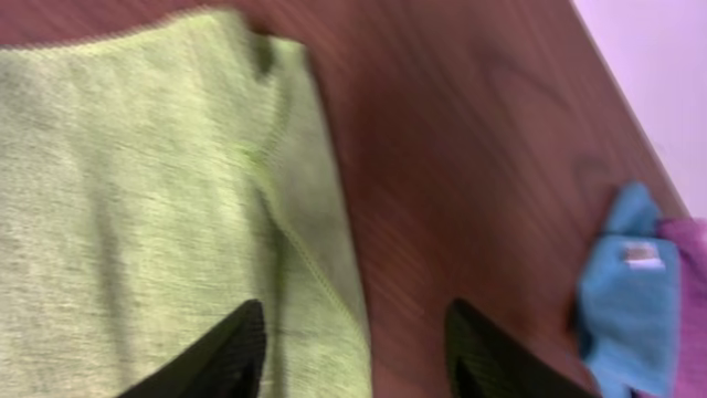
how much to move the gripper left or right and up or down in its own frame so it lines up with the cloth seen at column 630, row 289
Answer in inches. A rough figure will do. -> Right: 9 inches; down: 4 inches
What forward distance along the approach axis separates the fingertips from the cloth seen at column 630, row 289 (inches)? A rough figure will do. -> Roughly 6 inches
